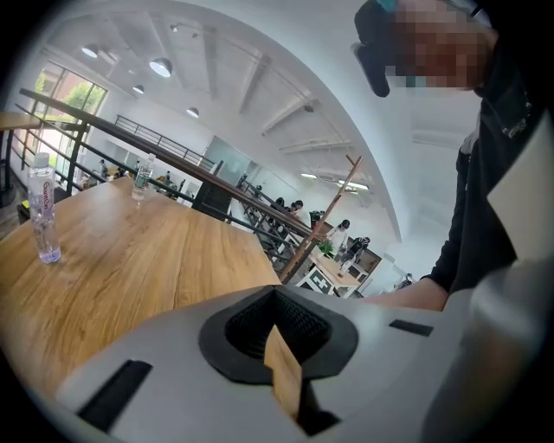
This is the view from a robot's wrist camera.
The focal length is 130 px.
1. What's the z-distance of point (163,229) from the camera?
Approximately 43.8 centimetres
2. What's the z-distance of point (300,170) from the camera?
Approximately 572.4 centimetres
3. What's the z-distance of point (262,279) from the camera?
Approximately 55.4 centimetres
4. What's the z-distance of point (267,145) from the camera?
Approximately 519.2 centimetres
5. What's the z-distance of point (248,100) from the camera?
Approximately 342.1 centimetres
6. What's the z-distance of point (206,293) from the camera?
Approximately 33.9 centimetres
